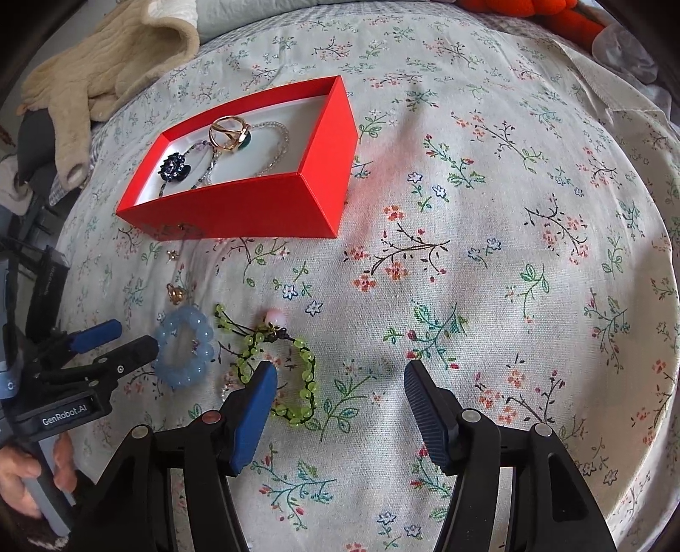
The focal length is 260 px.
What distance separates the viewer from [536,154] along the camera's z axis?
14.2 centimetres

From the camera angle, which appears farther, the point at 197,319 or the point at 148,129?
the point at 148,129

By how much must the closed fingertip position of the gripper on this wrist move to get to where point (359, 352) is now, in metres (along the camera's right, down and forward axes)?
(0.008, -0.009, 0.004)

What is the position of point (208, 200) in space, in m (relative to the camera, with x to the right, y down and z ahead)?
(-0.072, -0.054, 0.123)

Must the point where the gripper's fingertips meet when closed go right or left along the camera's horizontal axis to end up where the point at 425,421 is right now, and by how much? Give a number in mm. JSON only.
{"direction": "right", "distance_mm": 30}

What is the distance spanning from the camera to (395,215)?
147 millimetres

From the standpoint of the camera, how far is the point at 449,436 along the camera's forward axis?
0.068 m

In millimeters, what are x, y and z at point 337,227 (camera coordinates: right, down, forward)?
(-2, -42, 149)

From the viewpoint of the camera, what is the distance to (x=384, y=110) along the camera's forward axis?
17.8cm

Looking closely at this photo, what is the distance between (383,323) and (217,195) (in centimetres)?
11.0

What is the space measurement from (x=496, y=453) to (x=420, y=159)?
16.8 cm

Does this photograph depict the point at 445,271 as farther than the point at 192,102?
No

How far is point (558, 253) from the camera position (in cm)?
12.1

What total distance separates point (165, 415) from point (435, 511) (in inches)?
7.44

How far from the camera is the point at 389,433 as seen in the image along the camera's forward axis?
0.118 metres

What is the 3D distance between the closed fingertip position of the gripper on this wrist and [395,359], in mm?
27

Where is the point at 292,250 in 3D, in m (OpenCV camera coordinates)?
(-0.029, -0.029, 0.154)

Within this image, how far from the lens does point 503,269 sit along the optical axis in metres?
0.127

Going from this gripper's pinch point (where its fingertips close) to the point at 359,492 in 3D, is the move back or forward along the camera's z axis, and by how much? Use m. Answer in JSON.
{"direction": "back", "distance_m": 0.021}

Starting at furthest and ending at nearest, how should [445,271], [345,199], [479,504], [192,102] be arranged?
[192,102], [345,199], [445,271], [479,504]

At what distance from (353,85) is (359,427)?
28.2 cm

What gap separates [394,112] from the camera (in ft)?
0.579

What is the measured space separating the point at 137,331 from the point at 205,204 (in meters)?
0.139

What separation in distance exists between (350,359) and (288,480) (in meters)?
0.076

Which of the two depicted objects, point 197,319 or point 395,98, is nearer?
point 197,319

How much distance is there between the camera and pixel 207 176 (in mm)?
149

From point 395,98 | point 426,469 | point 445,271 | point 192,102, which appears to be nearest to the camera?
point 426,469
